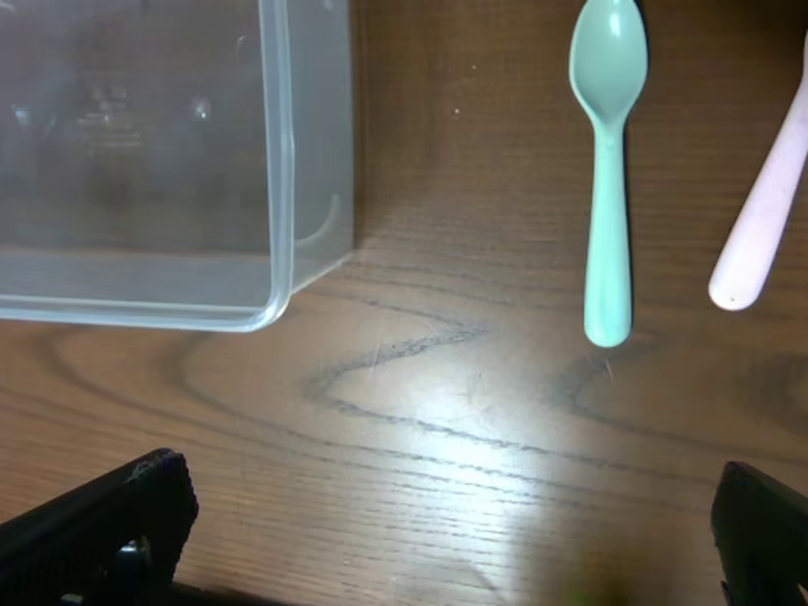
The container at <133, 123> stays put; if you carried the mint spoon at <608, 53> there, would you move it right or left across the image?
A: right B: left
B

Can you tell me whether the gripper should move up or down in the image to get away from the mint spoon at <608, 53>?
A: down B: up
A

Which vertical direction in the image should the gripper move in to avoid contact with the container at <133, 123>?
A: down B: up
A

